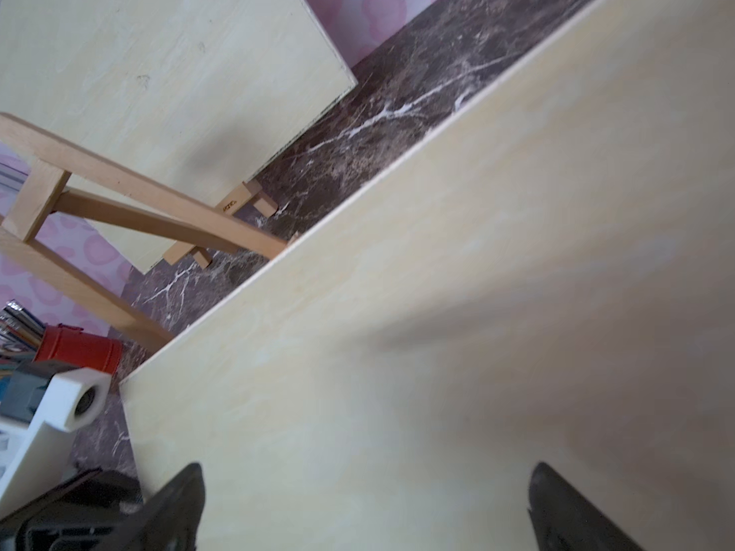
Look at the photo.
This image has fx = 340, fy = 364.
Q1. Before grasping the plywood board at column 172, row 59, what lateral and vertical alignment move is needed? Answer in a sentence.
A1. The in-plane displacement between the gripper axis and the plywood board at column 172, row 59 amounts to 21.1 centimeters to the left and 10.0 centimeters up.

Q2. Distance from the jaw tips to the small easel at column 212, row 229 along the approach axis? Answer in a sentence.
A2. The fingertips would draw level with the small easel at column 212, row 229 after a forward move of 21.3 centimeters.

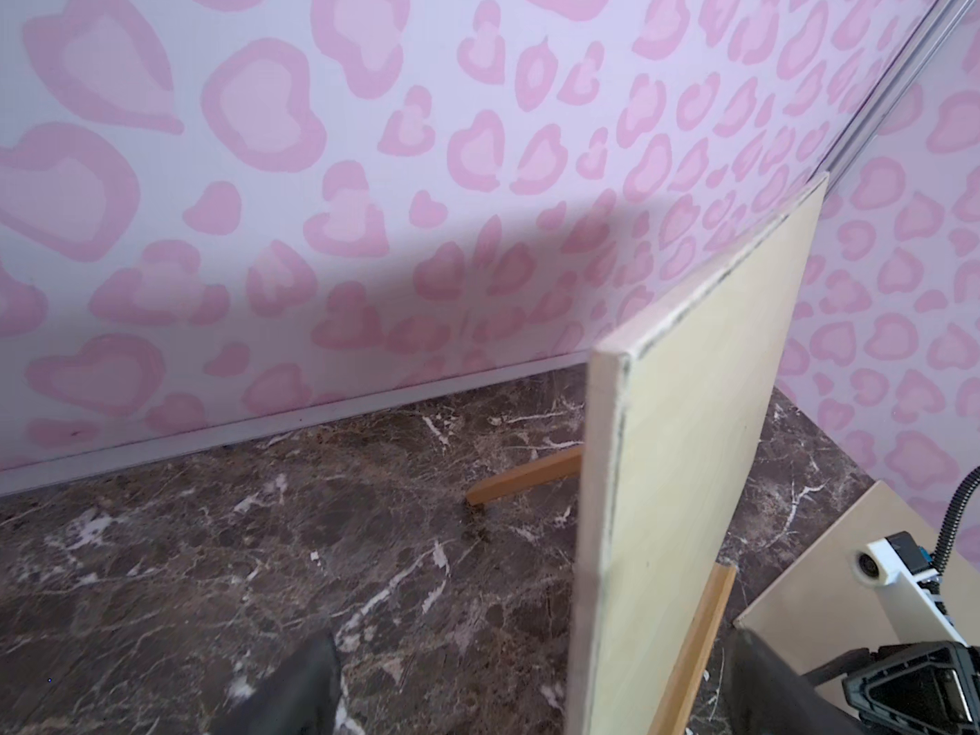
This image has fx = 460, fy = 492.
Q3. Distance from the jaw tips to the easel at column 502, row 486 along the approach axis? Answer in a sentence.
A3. The fingertips would draw level with the easel at column 502, row 486 after a forward move of 25.7 centimeters.

